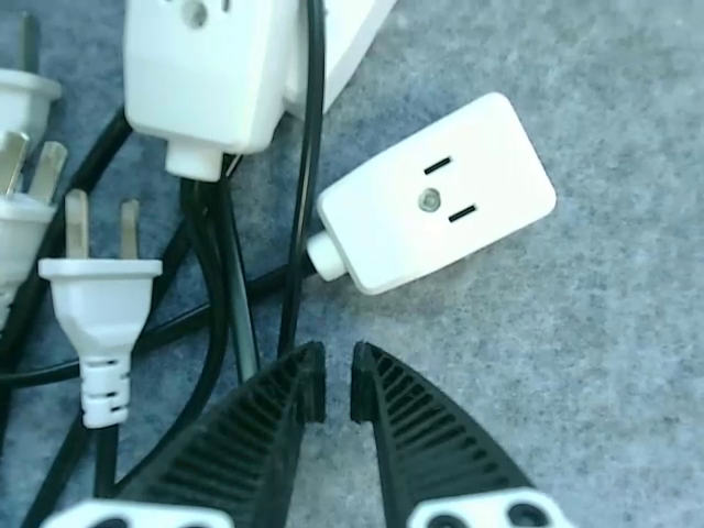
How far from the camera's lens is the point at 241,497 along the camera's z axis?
0.262ft

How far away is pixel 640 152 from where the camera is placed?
0.13m

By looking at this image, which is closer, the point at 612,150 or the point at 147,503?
the point at 147,503

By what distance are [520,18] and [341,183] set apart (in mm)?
69

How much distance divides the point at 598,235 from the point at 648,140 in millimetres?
29

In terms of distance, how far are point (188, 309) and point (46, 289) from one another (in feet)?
0.12

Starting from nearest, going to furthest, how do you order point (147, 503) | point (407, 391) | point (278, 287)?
1. point (147, 503)
2. point (407, 391)
3. point (278, 287)

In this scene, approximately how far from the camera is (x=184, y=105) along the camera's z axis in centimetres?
10.0

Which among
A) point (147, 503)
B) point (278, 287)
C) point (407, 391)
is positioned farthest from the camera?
point (278, 287)

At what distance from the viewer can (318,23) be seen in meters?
0.11

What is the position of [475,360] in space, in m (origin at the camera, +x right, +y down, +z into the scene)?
(0.030, 0.025, 0.130)

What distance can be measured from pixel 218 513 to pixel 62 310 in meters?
0.06

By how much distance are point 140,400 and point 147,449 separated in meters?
0.01

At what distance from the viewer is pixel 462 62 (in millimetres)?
133

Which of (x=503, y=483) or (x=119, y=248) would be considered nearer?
(x=503, y=483)

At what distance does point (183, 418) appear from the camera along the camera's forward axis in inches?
4.97

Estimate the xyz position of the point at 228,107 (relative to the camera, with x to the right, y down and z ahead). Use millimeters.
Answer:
(-27, -32, 101)

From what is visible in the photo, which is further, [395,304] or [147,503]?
[395,304]

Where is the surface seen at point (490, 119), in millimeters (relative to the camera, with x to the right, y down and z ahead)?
(29, -33, 112)

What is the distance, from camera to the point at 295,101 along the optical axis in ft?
0.39

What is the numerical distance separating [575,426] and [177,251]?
0.11 metres

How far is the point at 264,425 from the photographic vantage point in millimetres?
95

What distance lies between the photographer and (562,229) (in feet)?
0.43
